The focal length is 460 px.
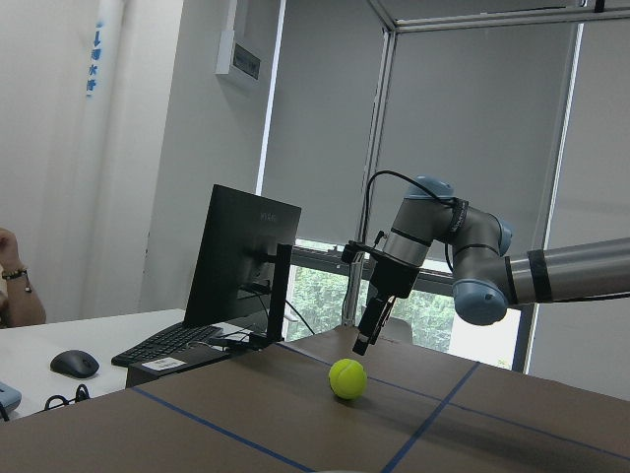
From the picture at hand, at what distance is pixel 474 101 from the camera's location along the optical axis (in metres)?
2.34

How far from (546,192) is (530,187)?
7.8cm

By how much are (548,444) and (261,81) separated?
242.5 centimetres

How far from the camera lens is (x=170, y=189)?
86.76 inches

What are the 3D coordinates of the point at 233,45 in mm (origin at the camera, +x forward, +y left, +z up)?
(2349, 418, 990)

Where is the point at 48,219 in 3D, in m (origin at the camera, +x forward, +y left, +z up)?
(2.259, 1.319, 0.095)

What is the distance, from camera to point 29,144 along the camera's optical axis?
7.059ft

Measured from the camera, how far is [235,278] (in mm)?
1094

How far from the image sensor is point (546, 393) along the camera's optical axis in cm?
101.8

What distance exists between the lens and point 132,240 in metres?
2.16

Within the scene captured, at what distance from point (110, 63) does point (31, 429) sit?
2.04 metres

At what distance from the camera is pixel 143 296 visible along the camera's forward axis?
84.53 inches

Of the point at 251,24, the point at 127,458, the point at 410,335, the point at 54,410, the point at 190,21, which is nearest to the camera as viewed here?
the point at 127,458

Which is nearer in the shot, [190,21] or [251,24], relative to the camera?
[190,21]

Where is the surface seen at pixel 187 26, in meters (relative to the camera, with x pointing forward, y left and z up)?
(2.143, 0.599, 0.996)

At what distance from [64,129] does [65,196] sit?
33.0 centimetres

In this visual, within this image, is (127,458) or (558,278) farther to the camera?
(558,278)

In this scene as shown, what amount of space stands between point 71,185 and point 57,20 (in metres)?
0.79

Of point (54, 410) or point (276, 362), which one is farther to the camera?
point (276, 362)

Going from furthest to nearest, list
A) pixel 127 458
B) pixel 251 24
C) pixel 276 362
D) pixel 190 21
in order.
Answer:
1. pixel 251 24
2. pixel 190 21
3. pixel 276 362
4. pixel 127 458

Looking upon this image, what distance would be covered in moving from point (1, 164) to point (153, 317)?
1.21 m

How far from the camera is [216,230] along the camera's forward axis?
38.40 inches

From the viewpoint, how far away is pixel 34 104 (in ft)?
7.04
